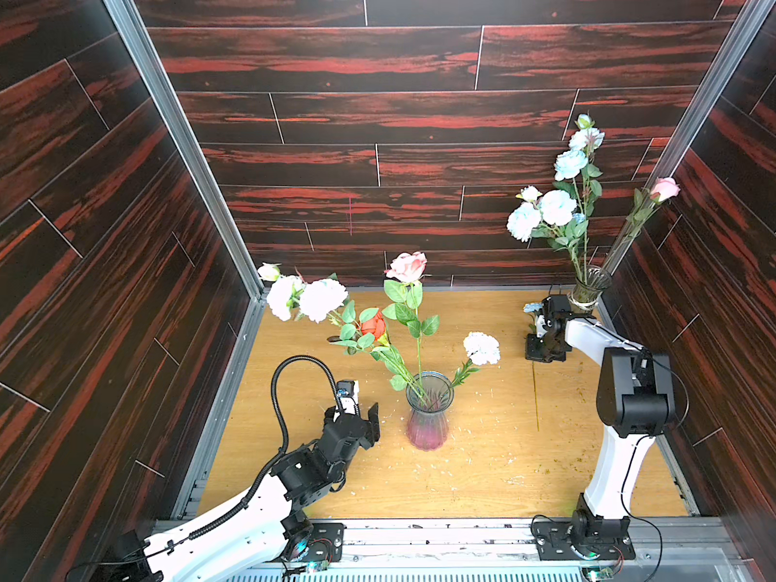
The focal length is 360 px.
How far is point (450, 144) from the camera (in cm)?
86.2
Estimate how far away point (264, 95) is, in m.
0.79
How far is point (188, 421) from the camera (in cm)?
89.7
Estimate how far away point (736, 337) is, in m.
0.72
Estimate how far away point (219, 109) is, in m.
0.81
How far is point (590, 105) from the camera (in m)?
0.81
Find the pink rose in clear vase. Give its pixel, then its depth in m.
(661, 188), 0.864 m
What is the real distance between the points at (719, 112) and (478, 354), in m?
0.77
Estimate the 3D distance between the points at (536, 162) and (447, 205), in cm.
24.6
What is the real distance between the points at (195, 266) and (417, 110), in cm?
67.0
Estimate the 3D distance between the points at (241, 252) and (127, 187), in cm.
41.9
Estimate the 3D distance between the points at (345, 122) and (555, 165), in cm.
50.8
